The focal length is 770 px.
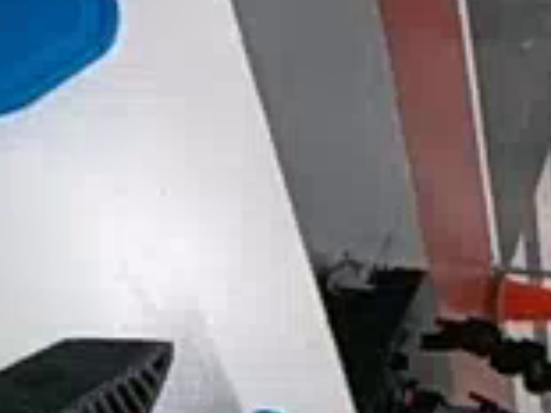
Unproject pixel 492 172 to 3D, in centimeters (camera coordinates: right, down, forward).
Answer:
(118.3, -17.7, 410.7)

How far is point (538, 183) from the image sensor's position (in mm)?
5064

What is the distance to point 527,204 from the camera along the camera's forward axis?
4.834 m

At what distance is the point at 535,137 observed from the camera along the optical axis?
492.3 cm

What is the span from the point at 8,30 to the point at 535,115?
16.008 feet

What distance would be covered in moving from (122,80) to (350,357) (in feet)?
5.331

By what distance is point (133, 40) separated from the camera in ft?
1.732

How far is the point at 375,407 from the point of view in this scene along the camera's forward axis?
6.504 feet

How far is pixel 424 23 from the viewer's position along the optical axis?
3137 mm

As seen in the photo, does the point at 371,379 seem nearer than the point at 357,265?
Yes

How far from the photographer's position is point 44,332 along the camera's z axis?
1.649 feet

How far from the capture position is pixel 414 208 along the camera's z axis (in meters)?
3.054

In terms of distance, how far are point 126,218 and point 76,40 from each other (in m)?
0.175

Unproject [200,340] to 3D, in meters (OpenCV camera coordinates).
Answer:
(-0.052, 0.099, 0.625)

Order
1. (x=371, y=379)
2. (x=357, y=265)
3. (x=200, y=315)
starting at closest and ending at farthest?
(x=200, y=315), (x=371, y=379), (x=357, y=265)

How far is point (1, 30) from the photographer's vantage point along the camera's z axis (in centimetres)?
40.3

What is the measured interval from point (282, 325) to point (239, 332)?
0.217ft

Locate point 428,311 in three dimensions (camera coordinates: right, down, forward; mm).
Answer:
(449, 309, 2261)

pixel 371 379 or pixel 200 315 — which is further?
pixel 371 379

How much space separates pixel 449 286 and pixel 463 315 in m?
0.270

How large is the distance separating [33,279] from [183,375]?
16.4 centimetres

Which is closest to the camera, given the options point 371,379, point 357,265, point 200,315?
point 200,315

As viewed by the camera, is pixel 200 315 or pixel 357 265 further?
pixel 357 265
